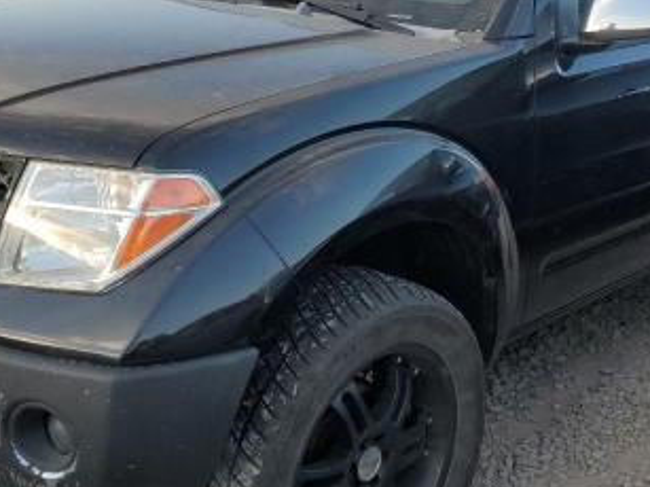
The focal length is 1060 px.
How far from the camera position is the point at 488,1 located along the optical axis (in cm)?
267

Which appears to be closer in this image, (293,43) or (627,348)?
(293,43)

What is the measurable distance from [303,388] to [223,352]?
212 mm

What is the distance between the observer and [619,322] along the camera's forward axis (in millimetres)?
4260

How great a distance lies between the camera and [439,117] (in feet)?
7.92

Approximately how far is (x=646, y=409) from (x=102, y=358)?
7.46ft

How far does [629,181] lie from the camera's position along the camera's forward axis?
10.1 ft

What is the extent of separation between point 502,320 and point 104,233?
1.17 metres

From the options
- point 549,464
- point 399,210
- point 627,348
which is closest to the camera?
point 399,210

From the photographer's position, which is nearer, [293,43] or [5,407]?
[5,407]

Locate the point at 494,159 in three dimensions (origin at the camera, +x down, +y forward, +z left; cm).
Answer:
(-20, 259, -41)

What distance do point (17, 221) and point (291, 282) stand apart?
20.1 inches

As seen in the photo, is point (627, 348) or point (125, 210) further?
point (627, 348)

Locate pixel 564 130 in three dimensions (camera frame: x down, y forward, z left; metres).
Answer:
(-0.30, 2.77, -0.63)

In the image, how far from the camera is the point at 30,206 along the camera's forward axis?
6.31 feet

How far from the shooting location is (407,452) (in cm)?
246

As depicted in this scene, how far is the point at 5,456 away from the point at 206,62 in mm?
931

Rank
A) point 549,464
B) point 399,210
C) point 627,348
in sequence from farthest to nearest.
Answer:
point 627,348 > point 549,464 > point 399,210

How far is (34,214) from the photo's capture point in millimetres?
1923

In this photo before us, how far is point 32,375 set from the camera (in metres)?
1.83

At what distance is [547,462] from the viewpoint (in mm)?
3148

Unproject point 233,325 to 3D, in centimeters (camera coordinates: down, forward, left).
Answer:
(15, 191, 16)

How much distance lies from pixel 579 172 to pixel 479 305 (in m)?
0.52
